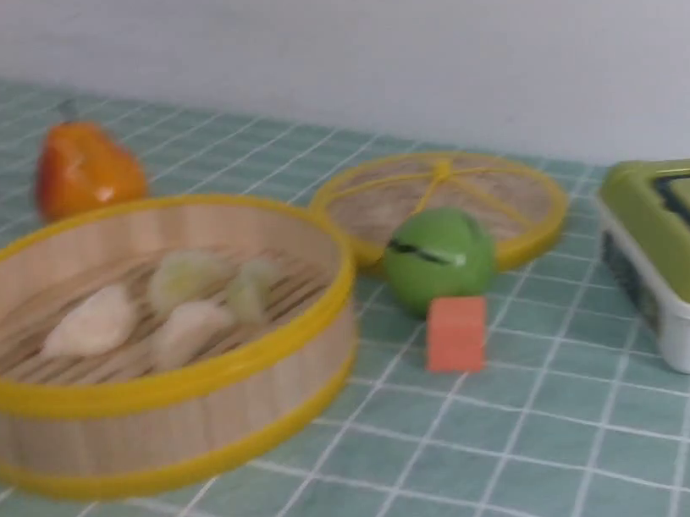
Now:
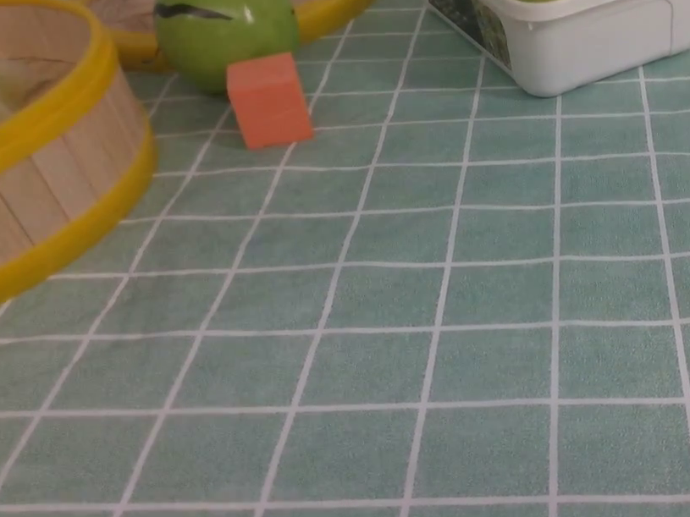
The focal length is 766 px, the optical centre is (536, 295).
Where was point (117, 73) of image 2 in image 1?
[351, 295]
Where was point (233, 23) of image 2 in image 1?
[447, 266]
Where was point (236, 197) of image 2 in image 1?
[410, 416]
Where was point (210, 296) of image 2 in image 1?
[373, 512]
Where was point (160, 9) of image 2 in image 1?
[394, 245]
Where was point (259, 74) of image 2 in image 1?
[456, 312]
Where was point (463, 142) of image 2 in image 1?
[605, 403]
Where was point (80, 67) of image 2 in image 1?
[322, 297]
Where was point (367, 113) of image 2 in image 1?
[528, 356]
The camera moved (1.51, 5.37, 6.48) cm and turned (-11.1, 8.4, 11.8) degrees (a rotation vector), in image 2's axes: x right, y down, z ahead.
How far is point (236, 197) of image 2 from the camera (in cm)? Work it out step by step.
Match in image 1: (410, 416)
Lens distortion: small
With the camera's turn undone = (410, 416) rotated by (11.1, -8.4, -11.8) degrees = (307, 304)
Disparity in y = 304 - 197 = 107 px
Pixels from centre = 304 - 295 = 9 px
Depth = (focal length · move down - pixels from centre · move ahead) / disparity = (766 · 5.37 - 9 · 6.48) / 107 = (4113.42 - 58.32) / 107 = 4055.1 / 107 = 37.9 cm
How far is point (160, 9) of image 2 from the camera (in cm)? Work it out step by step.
Match in image 1: (394, 245)
Lens distortion: small
With the camera's turn undone = (394, 245) rotated by (11.1, -8.4, -11.8) degrees = (244, 133)
Disparity in y = 133 - 9 = 124 px
Pixels from centre = 133 - 295 = -162 px
Depth = (focal length · move down - pixels from centre · move ahead) / disparity = (766 · 5.37 - (-162) · 6.48) / 124 = (4113.42 - (-1049.76)) / 124 = 5163.18 / 124 = 41.6 cm
